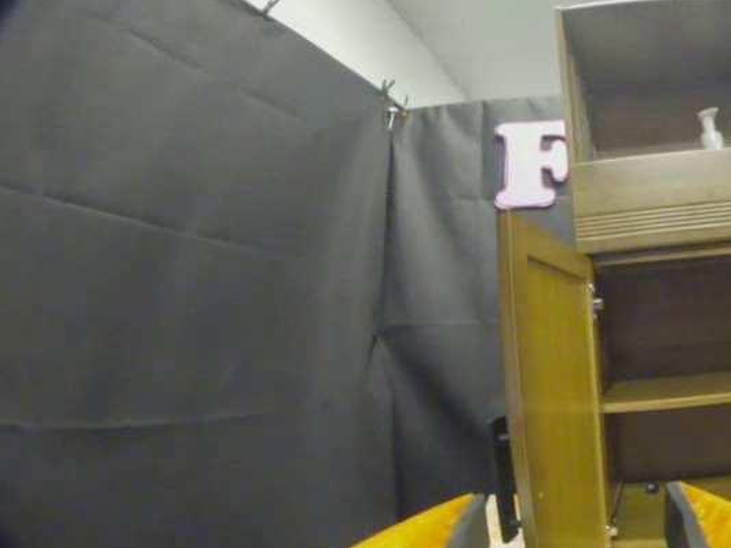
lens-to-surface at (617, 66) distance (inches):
33.6
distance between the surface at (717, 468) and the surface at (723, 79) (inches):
43.2
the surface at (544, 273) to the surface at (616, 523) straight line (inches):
21.9
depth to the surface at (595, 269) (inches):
23.4
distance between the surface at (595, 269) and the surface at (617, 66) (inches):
27.1
